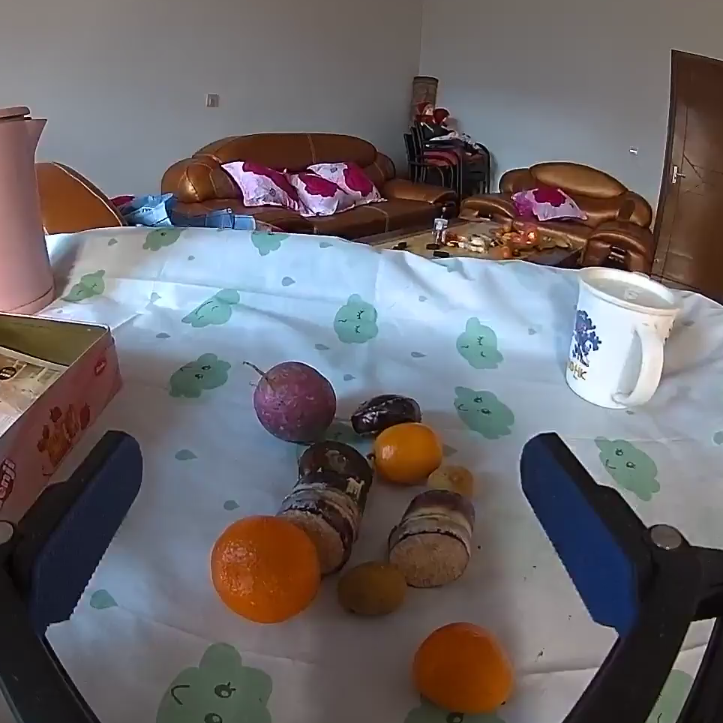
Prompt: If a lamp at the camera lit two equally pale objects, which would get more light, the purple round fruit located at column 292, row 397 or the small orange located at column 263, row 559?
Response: the small orange

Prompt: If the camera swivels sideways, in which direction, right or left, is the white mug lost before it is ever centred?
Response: left

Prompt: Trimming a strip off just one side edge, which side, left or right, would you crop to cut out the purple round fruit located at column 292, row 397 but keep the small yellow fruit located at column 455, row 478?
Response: left

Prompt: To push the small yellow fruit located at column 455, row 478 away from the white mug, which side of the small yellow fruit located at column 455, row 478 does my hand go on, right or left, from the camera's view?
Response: right

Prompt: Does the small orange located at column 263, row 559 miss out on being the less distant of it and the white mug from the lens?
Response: no

